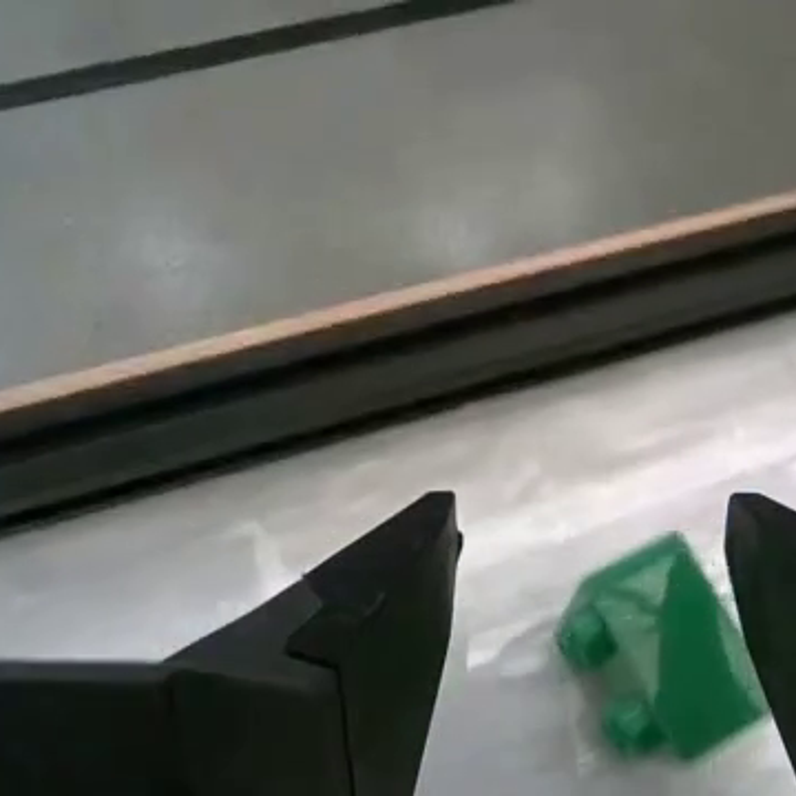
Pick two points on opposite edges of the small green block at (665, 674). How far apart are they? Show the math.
Physical size ≈ 3.2 cm
Edges: (610, 563), (704, 751)
Size in the image = √((704 − 610)² + (751 − 563)²) = 210 px
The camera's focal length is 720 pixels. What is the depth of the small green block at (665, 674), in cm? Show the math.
Depth = focal length × physical size ÷ size in the image = 720 × 3.2 ÷ 210 = 11.0 cm
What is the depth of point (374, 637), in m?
0.07
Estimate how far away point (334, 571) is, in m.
0.08
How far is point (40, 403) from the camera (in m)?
0.15
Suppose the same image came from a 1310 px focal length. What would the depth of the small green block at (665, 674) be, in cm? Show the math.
Depth = focal length × physical size ÷ size in the image = 1310 × 3.2 ÷ 210 = 20.0 cm
